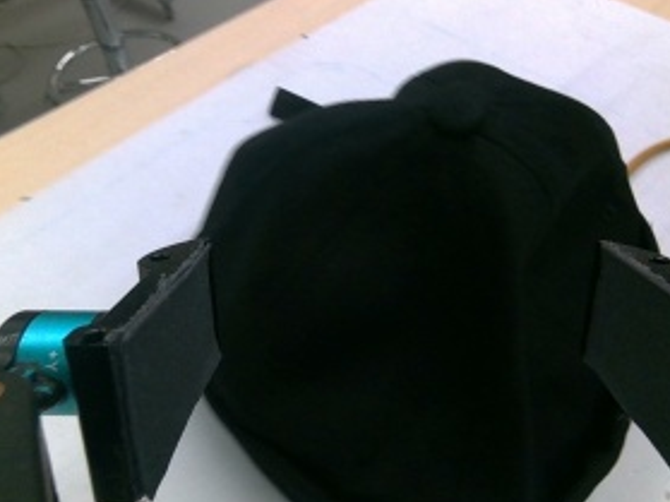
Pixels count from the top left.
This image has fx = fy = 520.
In camera coordinates, point [387, 128] has a depth of 14.7 cm.
Relative to the camera, point [419, 323] sits at a depth of 15.0 cm.
How much farther point [90, 150] is than point [503, 469] from the camera: 16.3 cm.
